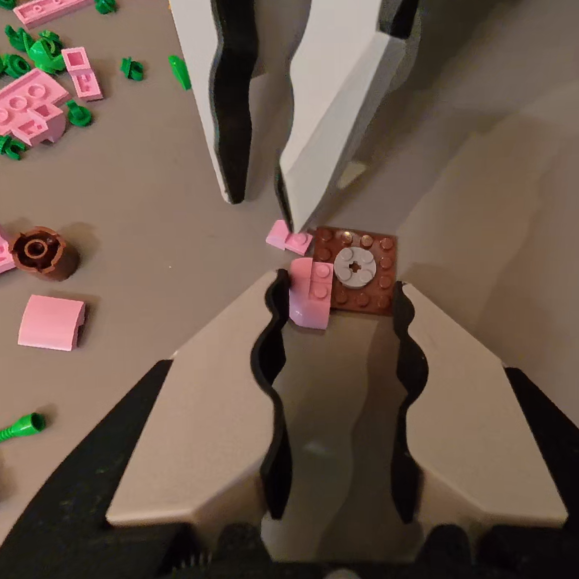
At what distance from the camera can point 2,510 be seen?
0.133 meters

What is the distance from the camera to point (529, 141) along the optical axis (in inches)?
7.00

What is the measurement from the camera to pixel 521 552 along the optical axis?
51 mm

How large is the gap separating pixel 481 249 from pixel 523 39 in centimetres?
12.0

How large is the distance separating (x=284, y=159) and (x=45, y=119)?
9.7cm

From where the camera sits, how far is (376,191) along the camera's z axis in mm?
169

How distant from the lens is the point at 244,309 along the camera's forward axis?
4.54 inches

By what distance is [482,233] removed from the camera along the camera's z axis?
163mm

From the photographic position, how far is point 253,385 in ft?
0.289

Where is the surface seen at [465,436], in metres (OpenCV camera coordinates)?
(0.034, 0.028, 0.069)

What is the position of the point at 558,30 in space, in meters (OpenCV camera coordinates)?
(0.141, -0.133, 0.199)

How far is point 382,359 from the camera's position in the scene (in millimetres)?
147

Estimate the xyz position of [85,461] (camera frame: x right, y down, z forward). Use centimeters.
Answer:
(-3.5, 3.1, 7.5)

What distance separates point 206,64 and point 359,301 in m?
0.087

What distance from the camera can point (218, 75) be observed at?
0.415 ft
